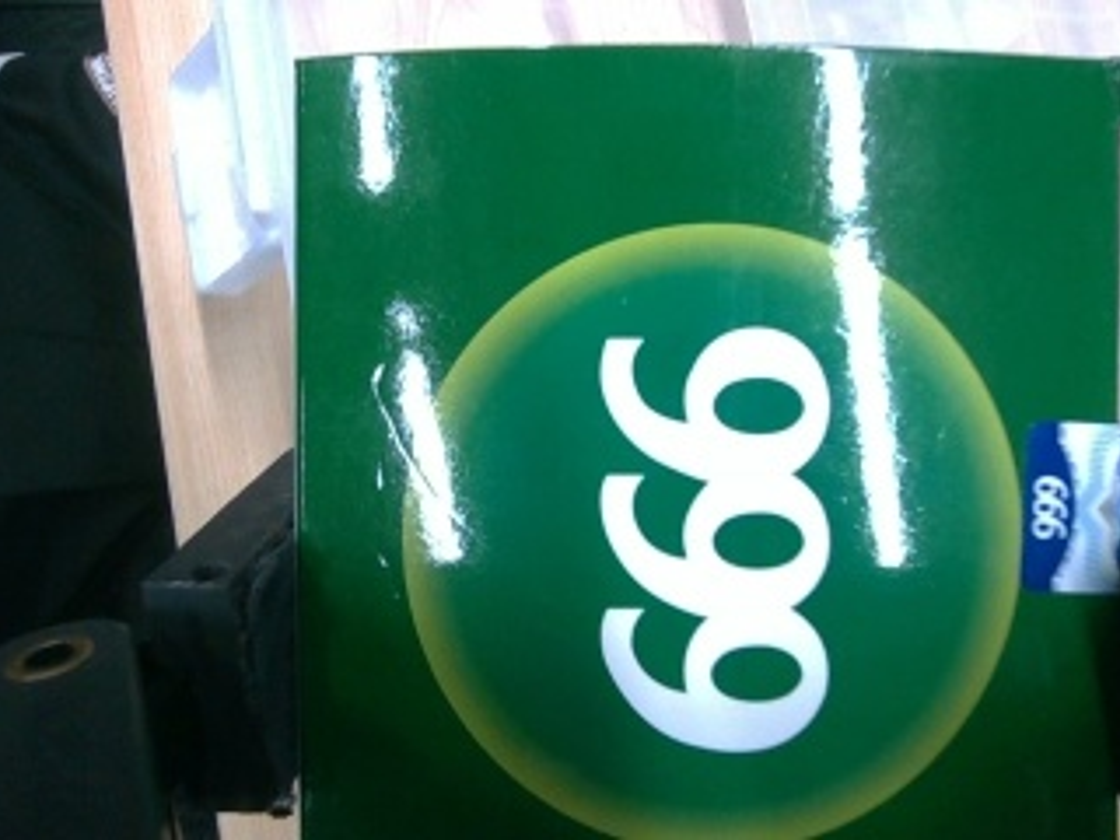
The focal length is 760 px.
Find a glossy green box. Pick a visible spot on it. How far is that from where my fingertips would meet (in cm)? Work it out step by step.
Where the fingertips would meet: pixel (671, 463), depth ≈ 11.2 cm
Glossy green box: pixel (708, 278), depth ≈ 7.0 cm
Forward = object depth − fingertip depth = 7.0 − 11.2 = -4.2 cm
Right of the fingertips ≈ 0.0 cm
Down from the fingertips ≈ -1.9 cm
Total distance = √(forward² + right² + down²) = √((-4.2)² + 0.0² + (-1.9)²) = 4.6 cm
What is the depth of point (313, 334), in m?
0.070
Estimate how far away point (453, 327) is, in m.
0.070
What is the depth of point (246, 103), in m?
0.184
